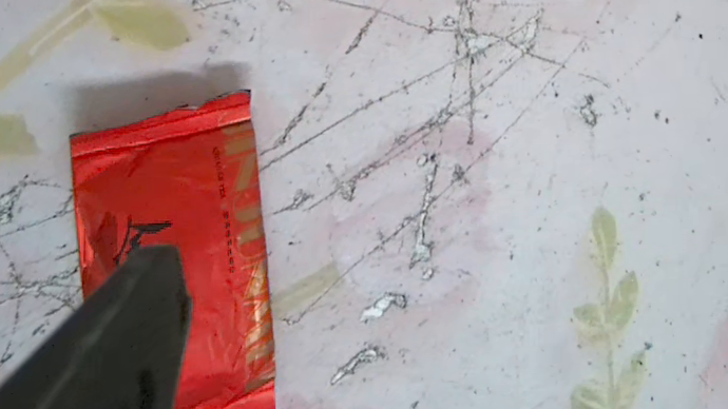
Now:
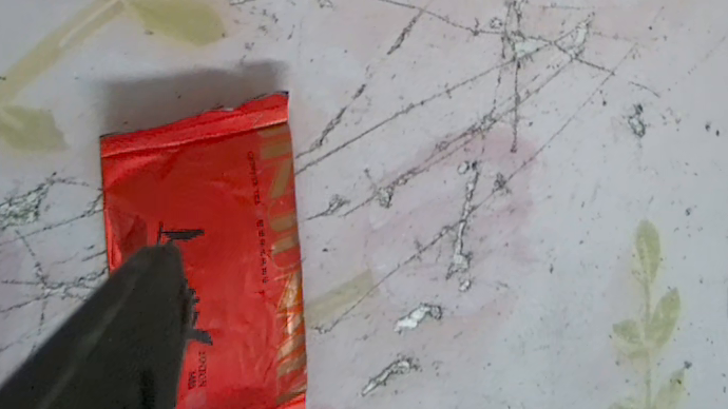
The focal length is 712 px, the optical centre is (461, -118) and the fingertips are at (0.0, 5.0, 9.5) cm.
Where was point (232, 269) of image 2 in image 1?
[199, 259]
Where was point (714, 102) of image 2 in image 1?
[662, 92]
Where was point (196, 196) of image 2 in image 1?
[163, 191]
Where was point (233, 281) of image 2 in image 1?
[201, 271]
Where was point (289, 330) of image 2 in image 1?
[256, 318]
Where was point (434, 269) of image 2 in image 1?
[397, 259]
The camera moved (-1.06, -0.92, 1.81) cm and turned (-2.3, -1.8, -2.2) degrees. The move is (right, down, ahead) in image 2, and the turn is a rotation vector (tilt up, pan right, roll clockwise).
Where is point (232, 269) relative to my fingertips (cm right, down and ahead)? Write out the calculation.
Match in image 1: (199, 259)
Lens distortion: small
Without the rotation = (199, 259) rotated by (2.3, 1.8, 2.2) degrees = (216, 210)
Parallax in y = 210 − 269 = -59 px
Pixels from centre = 210 − (-118) = 328 px
Depth = (focal length × move down − pixels from centre × move ahead) / parallax = (712 × (-0.92) − 328 × 1.81) / (-59) = (-655.04 − 593.68) / (-59) = -1248.72 / (-59) = 21.2 cm
Right of the camera ≈ -6.8 cm
Down from the camera ≈ 10.8 cm
From the fingertips = (right, down, depth) − fingertips = (-6.8, 10.8, 21.2) − (0.0, 5.0, 9.5) = (-6.8, 5.8, 11.7) cm
Between the fingers? no
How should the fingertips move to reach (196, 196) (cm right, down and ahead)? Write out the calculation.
Match in image 1: (163, 191)
Lens distortion: small
Without the rotation = (163, 191) rotated by (2.3, 1.8, 2.2) degrees = (183, 143)
Parallax in y = 143 − 196 = -53 px
Pixels from centre = 143 − (-118) = 261 px
Depth = (focal length × move down − pixels from centre × move ahead) / parallax = (712 × (-0.92) − 261 × 1.81) / (-53) = (-655.04 − 472.41) / (-53) = -1127.45 / (-53) = 21.3 cm
Right of the camera ≈ -7.9 cm
Down from the camera ≈ 8.8 cm
From the fingertips = (right, down, depth) − fingertips = (-7.9, 8.8, 21.3) − (0.0, 5.0, 9.5) = (-7.9, 3.8, 11.8) cm
Between the fingers? no
